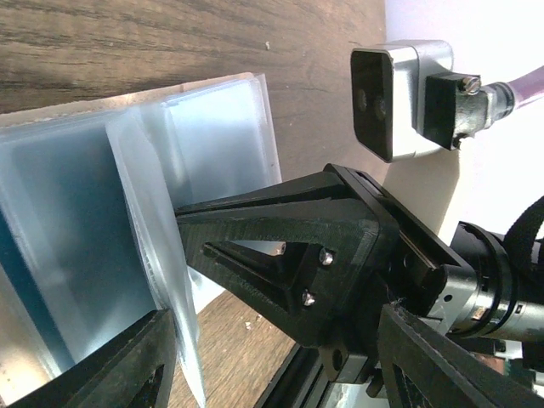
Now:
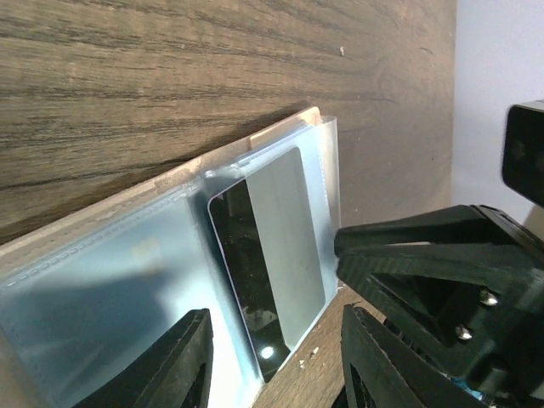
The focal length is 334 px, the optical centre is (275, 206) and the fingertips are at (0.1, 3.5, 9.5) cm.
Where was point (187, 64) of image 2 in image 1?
[116, 59]
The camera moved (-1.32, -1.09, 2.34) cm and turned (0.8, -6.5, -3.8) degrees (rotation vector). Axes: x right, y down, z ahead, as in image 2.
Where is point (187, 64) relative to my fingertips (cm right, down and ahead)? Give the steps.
Same point in image 1: (116, 59)
Lens distortion: small
With the camera's turn undone = (116, 59) rotated by (-0.8, 6.5, 3.8) degrees = (170, 62)
Parallax in x = 170 - 187 = -17 px
Pixels from centre = 170 - 275 = -105 px
Depth = (focal length * move right - pixels from centre * move ahead) / parallax = (334 * (-1.32) - (-105) * 2.34) / (-17) = (-440.88 - (-245.7)) / (-17) = -195.18 / (-17) = 11.5 cm
Right of the camera = (x - centre x) * depth / focal length = (187 - 275) * 11.5 / 334 = -3.0 cm
Down from the camera = (y - centre y) * depth / focal length = (64 - 206) * 11.5 / 334 = -4.9 cm
From the fingertips = (right, down, depth) - fingertips = (-3.0, -4.9, 11.5) - (0.1, 3.5, 9.5) = (-3.1, -8.4, 2.0) cm
Between the fingers? no
